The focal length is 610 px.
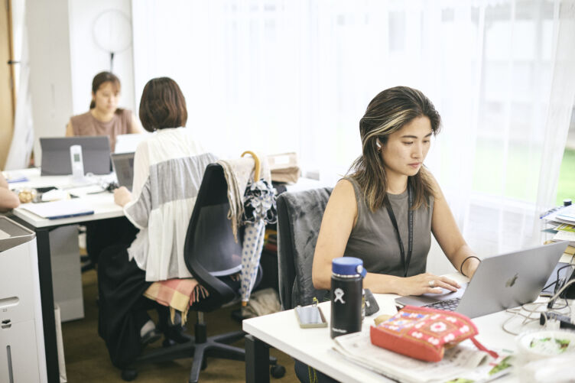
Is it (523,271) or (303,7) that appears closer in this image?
(523,271)

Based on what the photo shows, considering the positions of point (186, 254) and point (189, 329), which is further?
point (189, 329)

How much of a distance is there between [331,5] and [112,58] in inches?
102

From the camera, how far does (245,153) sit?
8.19 ft

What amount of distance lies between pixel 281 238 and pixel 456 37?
1.24 meters

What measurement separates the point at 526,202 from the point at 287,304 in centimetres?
109

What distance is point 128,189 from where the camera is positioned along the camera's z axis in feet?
10.2

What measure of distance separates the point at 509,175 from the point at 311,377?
50.4 inches

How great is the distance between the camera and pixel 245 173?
7.86 feet

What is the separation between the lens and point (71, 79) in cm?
498

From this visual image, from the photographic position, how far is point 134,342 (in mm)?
2592

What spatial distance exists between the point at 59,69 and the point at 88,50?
0.28 m

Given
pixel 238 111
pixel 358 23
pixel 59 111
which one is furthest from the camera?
pixel 59 111

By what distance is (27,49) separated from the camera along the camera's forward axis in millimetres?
5672

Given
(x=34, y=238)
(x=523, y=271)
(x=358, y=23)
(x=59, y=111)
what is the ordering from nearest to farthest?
(x=523, y=271), (x=34, y=238), (x=358, y=23), (x=59, y=111)

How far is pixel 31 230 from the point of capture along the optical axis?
2.35 meters

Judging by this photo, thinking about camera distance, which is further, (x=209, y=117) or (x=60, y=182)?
(x=209, y=117)

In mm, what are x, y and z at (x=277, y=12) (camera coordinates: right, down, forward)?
(-61, -1059, 3604)

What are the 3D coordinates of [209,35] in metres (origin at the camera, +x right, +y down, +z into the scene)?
(-0.55, -1.10, 4.29)

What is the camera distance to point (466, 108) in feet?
8.25

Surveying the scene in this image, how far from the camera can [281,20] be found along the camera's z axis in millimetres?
3590

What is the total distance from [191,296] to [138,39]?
10.8ft

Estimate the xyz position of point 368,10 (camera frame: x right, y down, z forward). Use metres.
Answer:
(0.39, -0.88, 2.94)
